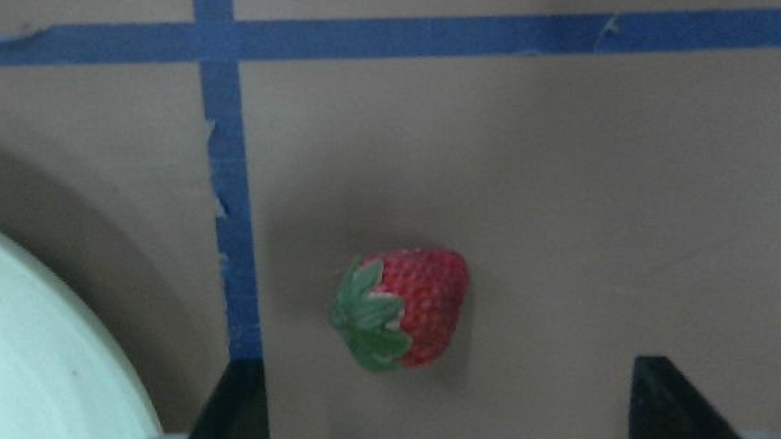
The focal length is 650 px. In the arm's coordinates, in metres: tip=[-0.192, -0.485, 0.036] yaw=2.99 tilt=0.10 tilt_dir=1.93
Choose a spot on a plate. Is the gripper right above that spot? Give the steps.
Plate: at (25, 368)
Spot straight below the gripper: (443, 363)
Error right in the picture ≈ -0.117 m
Error up in the picture ≈ -0.008 m
Picture right, in the arm's axes = (cos(yaw), sin(yaw)) = (cos(2.99), sin(2.99)) = (-0.989, 0.151)
Picture up, in the arm's axes = (-sin(yaw), cos(yaw)) = (-0.151, -0.989)
Move = error right × picture right + error up × picture up = -0.117 × (-0.989, 0.151) + (-0.008) × (-0.151, -0.989) = (0.117, -0.010) m
Goal = tip + move = (-0.192, -0.485) + (0.117, -0.010) = (-0.075, -0.495) m
Length of the move = √(0.117² + (-0.010)²) = 0.117 m
Lined up (within 0.02 m)? 0.117 ≥ 0.02, so no
